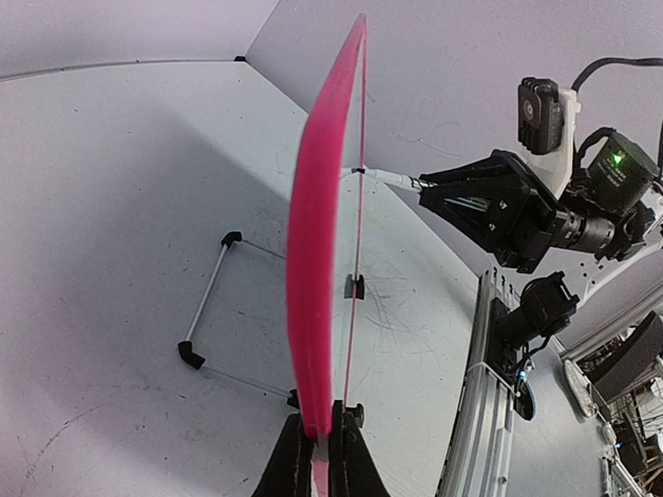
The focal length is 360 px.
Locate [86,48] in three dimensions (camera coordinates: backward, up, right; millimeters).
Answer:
(-409, 313, -383)

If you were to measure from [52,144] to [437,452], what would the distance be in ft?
1.82

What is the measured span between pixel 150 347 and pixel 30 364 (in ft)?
0.33

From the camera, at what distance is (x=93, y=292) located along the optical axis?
0.823 ft

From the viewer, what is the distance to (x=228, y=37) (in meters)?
0.67

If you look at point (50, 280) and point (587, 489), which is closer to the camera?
point (50, 280)

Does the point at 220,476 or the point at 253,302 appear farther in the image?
the point at 253,302

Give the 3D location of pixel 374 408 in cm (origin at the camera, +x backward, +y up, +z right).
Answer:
(-34.7, -16.6, 4.5)

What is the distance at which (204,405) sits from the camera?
252 millimetres

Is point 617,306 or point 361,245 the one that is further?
point 617,306

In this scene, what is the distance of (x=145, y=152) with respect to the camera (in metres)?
0.39

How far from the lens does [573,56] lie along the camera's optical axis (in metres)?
0.50

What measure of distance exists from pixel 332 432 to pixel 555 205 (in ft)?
0.79

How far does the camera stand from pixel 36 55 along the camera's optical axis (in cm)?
33.9

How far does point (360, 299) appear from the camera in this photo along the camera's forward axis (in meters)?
0.45

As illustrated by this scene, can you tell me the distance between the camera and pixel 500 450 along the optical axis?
387mm

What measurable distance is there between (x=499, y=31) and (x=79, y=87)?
717 mm
